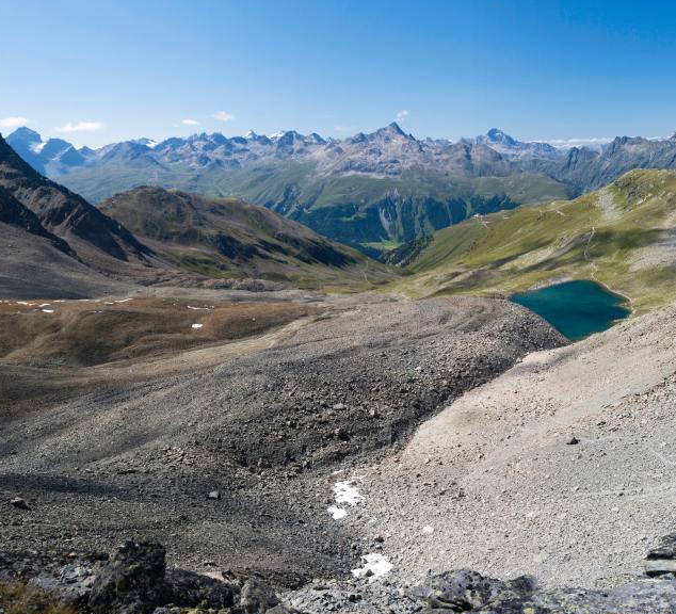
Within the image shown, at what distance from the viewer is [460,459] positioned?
1332 inches

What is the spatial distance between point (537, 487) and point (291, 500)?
14.2 m

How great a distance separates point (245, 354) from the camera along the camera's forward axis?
195ft

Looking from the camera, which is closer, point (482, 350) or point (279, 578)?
point (279, 578)

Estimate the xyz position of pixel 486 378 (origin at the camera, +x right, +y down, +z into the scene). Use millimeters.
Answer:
(14055, 6884, 49250)

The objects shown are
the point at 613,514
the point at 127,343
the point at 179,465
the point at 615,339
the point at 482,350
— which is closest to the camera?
the point at 613,514

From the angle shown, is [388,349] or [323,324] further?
[323,324]

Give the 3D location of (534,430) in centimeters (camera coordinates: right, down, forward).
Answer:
(1307, 826, 3426)

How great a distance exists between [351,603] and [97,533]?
1085 cm

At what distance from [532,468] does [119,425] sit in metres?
28.6

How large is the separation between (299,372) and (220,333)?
3240 centimetres

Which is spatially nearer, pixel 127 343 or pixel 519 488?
pixel 519 488

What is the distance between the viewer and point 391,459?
36785 millimetres

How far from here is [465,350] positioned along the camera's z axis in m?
52.9

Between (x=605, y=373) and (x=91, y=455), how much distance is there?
3621 centimetres

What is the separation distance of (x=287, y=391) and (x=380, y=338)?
1634cm

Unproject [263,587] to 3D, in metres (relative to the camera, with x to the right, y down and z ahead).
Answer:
(-2.17, 8.67, 17.02)

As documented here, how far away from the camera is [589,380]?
129 ft

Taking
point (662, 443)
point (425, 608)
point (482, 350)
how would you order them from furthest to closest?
1. point (482, 350)
2. point (662, 443)
3. point (425, 608)

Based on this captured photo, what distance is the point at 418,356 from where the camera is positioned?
51.9m

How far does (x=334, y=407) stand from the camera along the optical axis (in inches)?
1658

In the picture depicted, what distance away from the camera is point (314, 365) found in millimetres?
48291

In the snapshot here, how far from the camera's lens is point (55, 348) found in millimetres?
67599
